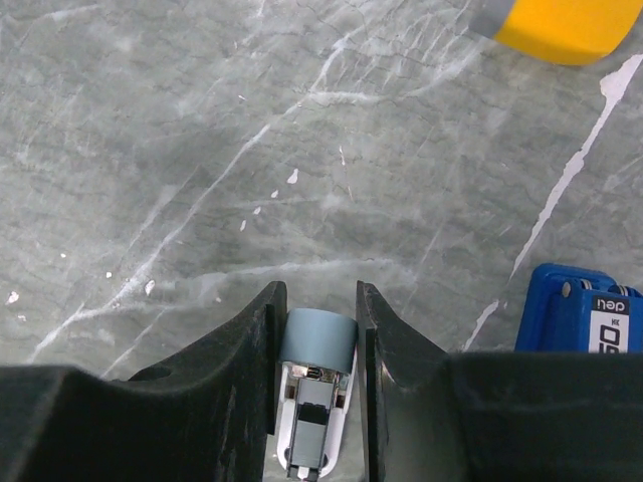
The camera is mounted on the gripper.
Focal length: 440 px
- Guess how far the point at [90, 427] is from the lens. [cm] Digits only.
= 3.8
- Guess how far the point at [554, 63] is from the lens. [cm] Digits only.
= 16.9
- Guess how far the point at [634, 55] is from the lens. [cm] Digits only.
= 16.6
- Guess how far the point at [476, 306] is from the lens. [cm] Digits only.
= 18.4
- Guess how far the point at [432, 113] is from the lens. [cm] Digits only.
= 17.7
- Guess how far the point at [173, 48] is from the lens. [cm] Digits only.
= 18.6
